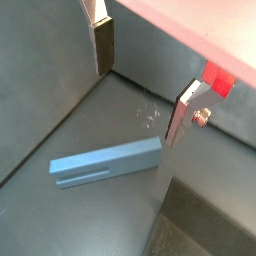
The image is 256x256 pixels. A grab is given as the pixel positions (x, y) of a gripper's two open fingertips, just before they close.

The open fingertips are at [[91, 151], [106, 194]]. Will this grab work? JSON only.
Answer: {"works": true}

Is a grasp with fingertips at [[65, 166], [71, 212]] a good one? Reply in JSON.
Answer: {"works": false, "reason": "off_balance"}

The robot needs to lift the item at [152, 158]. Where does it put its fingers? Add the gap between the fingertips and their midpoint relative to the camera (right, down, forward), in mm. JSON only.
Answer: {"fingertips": [[117, 145], [125, 190]], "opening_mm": 58, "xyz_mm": [-6, 42, 235]}

